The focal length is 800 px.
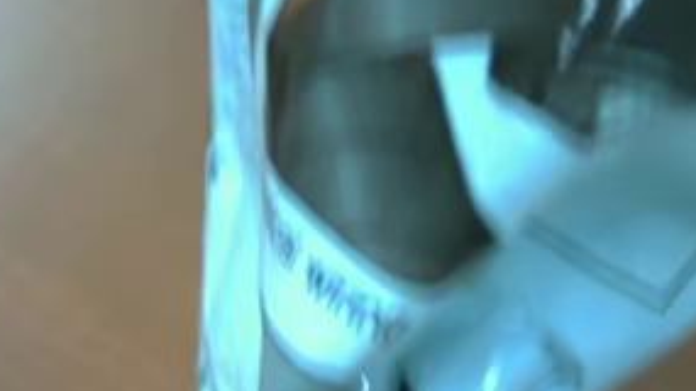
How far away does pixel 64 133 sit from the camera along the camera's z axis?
0.34m

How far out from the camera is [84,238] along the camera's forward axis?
1.106 feet

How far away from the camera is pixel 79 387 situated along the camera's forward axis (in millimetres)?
332

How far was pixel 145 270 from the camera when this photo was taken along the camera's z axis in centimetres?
34.0

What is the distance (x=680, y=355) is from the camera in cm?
37.5

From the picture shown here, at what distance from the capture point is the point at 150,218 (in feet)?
1.12

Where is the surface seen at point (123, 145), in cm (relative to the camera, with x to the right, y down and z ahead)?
(-9.5, -2.2, 34.3)

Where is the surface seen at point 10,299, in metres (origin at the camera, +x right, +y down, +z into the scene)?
(-0.134, 0.041, 0.331)

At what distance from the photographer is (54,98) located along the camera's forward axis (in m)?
0.34

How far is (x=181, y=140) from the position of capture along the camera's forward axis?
347 mm

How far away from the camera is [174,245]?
34.3cm
